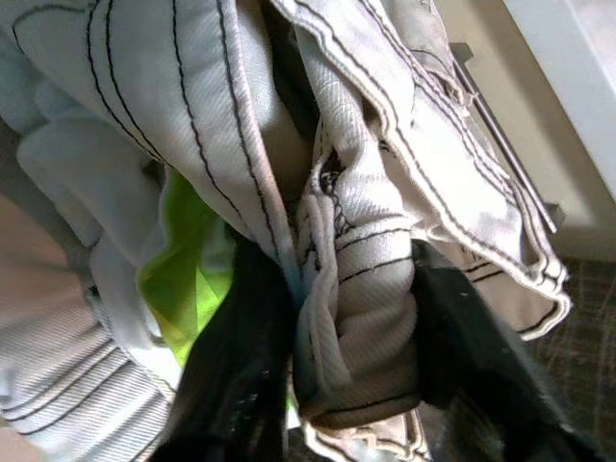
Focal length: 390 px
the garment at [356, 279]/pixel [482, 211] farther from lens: pixel [482, 211]
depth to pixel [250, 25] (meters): 0.072
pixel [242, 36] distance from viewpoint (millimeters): 70
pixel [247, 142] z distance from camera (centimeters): 6.7
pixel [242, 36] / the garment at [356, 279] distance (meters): 0.048
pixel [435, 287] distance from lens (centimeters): 6.9
